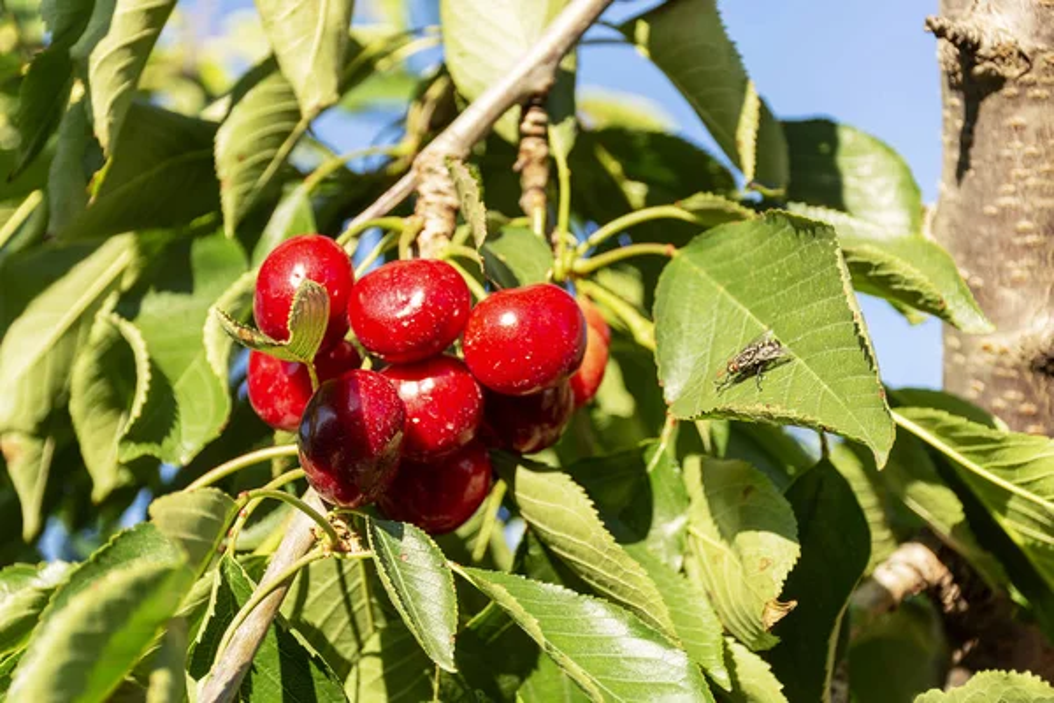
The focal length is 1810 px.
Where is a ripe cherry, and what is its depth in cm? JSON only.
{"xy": [352, 438], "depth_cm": 28.2}
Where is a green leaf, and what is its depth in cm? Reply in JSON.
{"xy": [780, 306], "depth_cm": 31.6}
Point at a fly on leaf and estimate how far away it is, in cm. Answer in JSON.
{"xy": [752, 361], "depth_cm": 30.6}
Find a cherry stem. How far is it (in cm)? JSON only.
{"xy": [633, 222], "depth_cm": 37.6}
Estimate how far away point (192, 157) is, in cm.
40.5
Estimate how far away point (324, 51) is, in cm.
37.3
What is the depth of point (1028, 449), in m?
0.341
